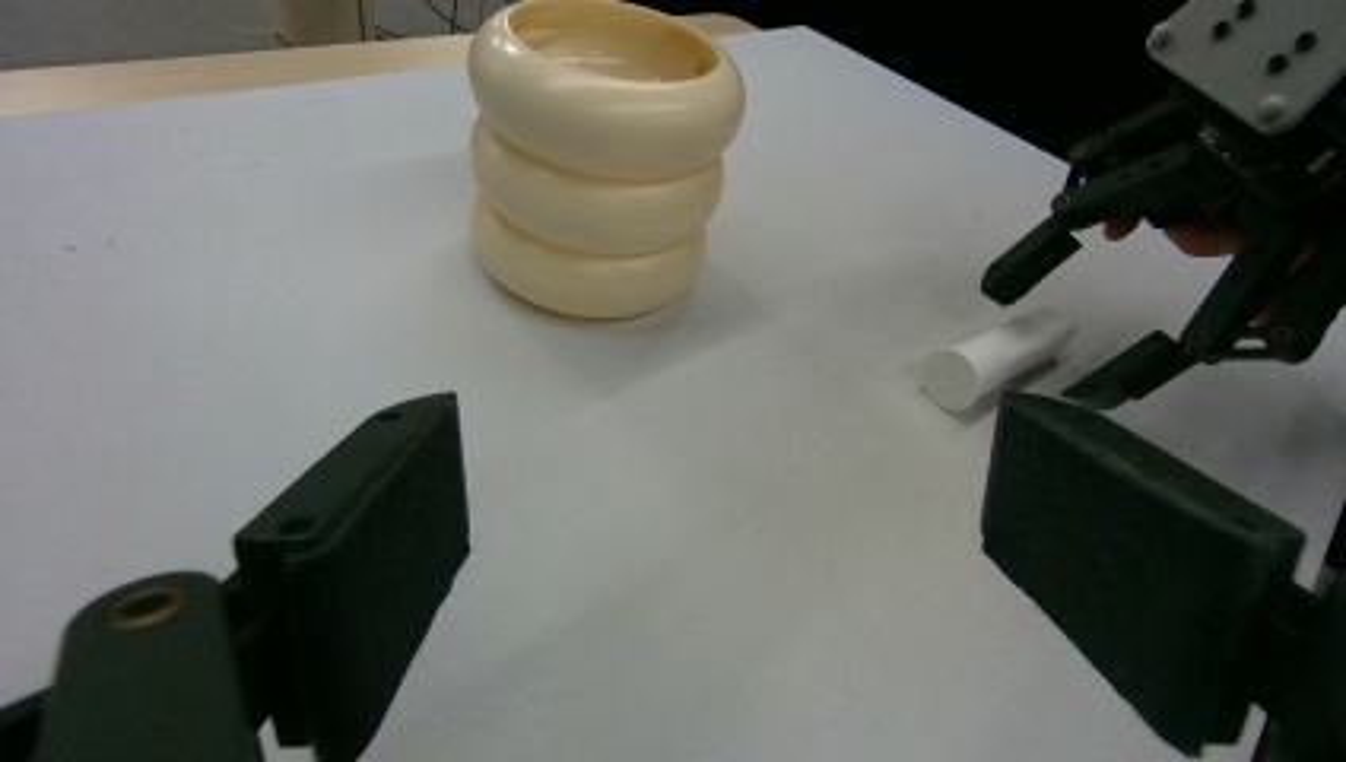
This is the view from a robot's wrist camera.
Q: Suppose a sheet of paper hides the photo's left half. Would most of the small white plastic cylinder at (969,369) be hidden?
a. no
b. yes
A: a.
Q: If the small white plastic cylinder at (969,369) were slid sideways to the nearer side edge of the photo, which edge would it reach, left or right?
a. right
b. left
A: a.
